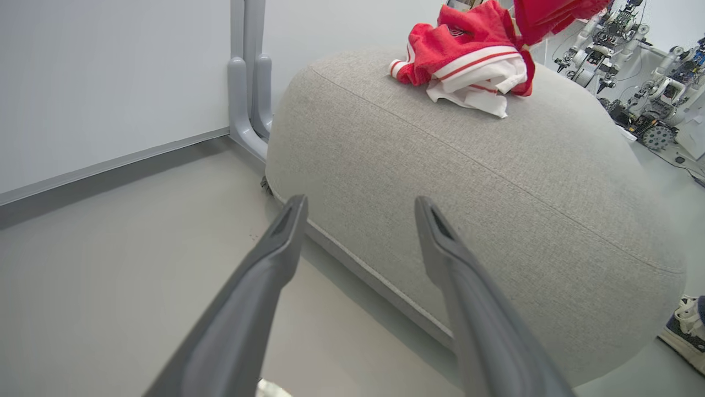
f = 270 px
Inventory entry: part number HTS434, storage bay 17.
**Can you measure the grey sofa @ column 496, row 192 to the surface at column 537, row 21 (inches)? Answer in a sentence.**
The segment joining the grey sofa @ column 496, row 192 and the surface at column 537, row 21 has a length of 8.0 in.

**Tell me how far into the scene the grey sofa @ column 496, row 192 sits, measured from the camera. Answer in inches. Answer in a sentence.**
The scene depth at the grey sofa @ column 496, row 192 is 11.0 in.

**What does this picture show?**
A gripper's two fingers point towards a large rounded piece of upholstered furniture with some clothing on top, in a room with a smooth floor and robotic equipment in the background.

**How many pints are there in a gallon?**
There are eight pints in a gallon.

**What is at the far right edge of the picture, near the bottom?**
It is part of a person's shoe.

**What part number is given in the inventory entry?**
The part number is HTS434.

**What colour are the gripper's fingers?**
The gripper's fingers are dark grey.

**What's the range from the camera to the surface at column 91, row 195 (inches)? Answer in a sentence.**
The distance from the camera to the surface at column 91, row 195 is 19.0 in.

